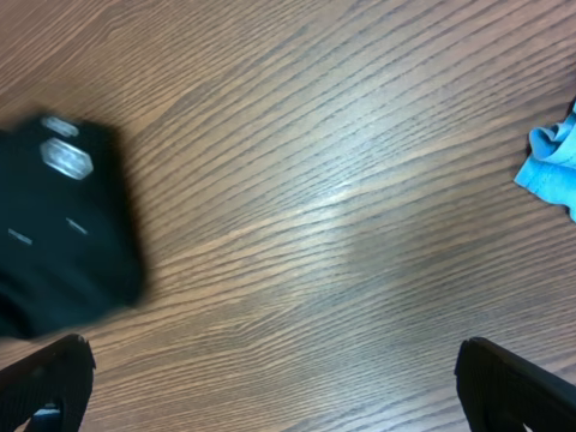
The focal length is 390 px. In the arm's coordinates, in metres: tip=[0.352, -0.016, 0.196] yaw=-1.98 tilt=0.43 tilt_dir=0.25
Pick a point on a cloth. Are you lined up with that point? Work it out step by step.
Cloth: at (17, 257)
Where the gripper would land: (348, 236)
Offset right in the picture ≈ -0.281 m
Offset up in the picture ≈ -0.027 m
Picture right, in the arm's axes = (cos(yaw), sin(yaw)) = (cos(-1.98), sin(-1.98)) = (-0.398, -0.917)
Picture up, in the arm's axes = (-sin(yaw), cos(yaw)) = (0.917, -0.398)
Move = offset right * picture right + offset up * picture up = -0.281 * (-0.398, -0.917) + (-0.027) * (0.917, -0.398) = (0.087, 0.268) m
New position = tip + move = (0.352, -0.016) + (0.087, 0.268) = (0.439, 0.252) m
Distance to move = sqrt(0.087^2 + 0.268^2) = 0.282 m
Lined up (within 0.02 m)? 0.282 >= 0.02, so no
